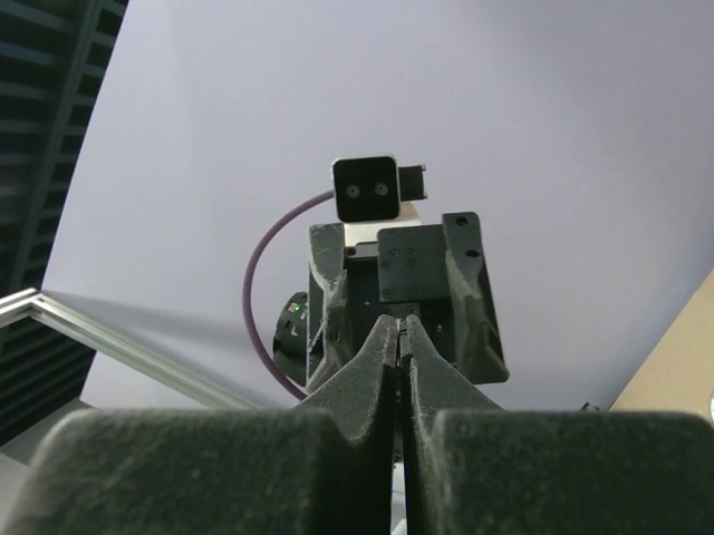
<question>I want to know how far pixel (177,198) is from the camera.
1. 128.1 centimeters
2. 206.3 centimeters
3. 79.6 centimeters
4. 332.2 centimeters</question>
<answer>3.</answer>
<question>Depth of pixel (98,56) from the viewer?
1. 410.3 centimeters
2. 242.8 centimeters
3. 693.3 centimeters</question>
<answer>2.</answer>
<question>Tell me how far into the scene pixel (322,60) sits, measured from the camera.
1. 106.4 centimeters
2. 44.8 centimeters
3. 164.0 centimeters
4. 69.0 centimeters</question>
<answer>4.</answer>
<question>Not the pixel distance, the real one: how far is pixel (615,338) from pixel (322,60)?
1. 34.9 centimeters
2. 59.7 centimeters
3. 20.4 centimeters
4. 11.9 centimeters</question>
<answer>2.</answer>
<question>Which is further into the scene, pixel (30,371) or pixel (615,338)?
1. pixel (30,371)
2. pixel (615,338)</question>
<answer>1.</answer>
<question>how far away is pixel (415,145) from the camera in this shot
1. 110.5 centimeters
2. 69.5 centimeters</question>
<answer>2.</answer>
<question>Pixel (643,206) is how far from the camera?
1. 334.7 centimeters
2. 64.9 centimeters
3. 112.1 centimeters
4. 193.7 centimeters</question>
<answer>2.</answer>
